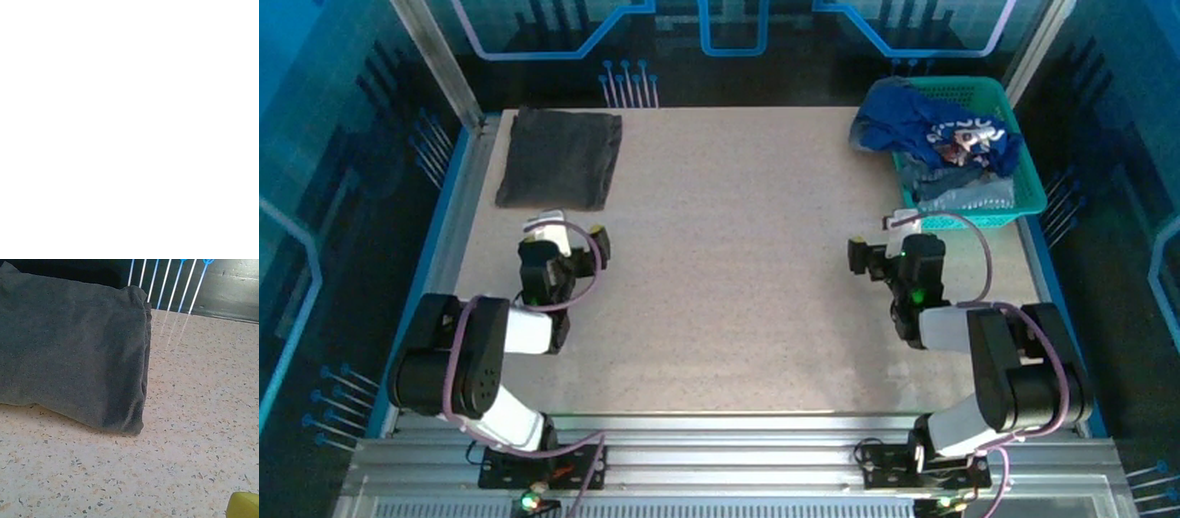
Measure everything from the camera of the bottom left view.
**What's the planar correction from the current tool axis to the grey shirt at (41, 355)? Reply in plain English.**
To face the grey shirt at (41, 355) head-on, the hand should translate 58 mm left and 14 mm up.

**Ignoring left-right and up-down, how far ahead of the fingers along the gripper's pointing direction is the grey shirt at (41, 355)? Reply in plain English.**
Along the gripper's pointing direction, the grey shirt at (41, 355) lies ahead of the fingertips by 165 mm.

